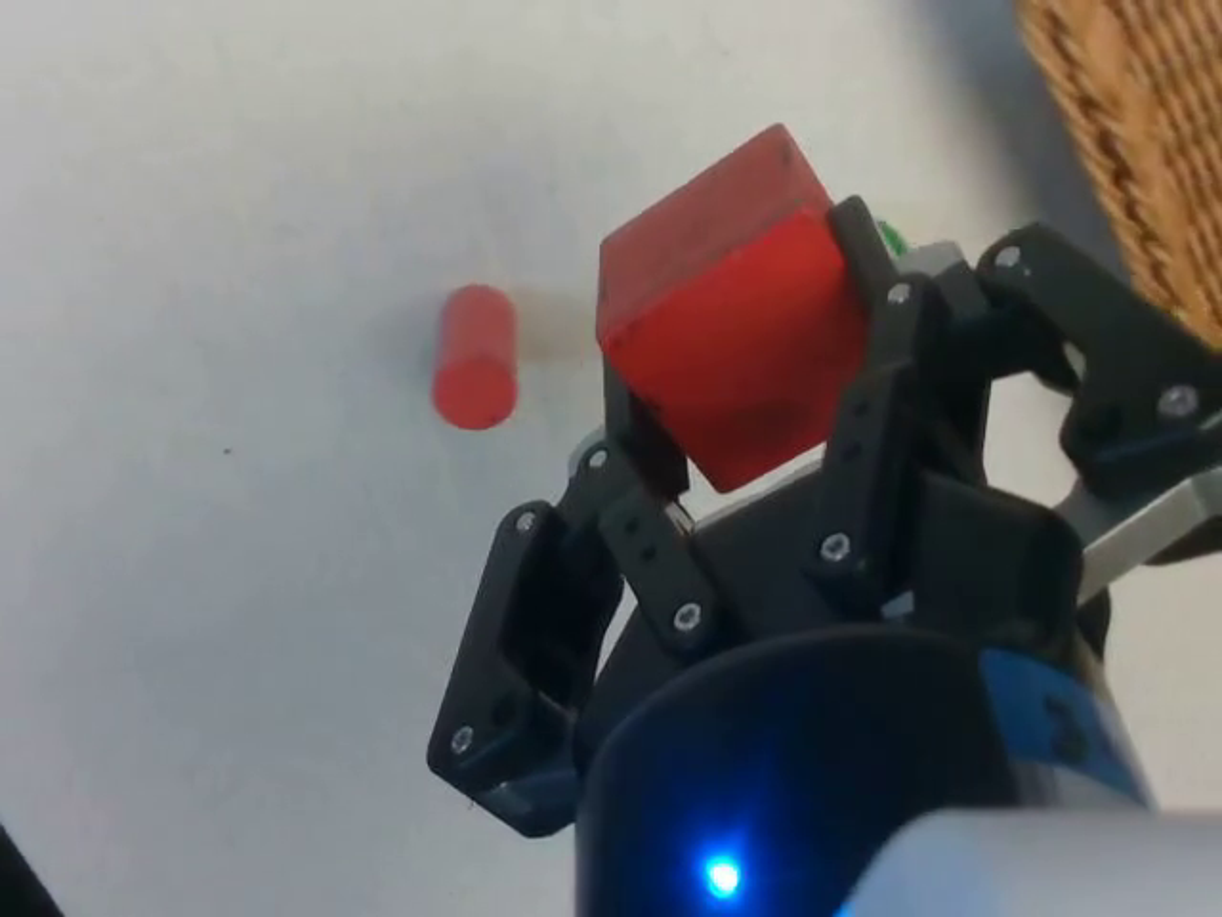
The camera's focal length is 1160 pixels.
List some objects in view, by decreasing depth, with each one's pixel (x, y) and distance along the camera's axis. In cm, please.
- brown wicker basket: [1137, 85]; 39.2 cm
- red cylinder: [476, 365]; 38.3 cm

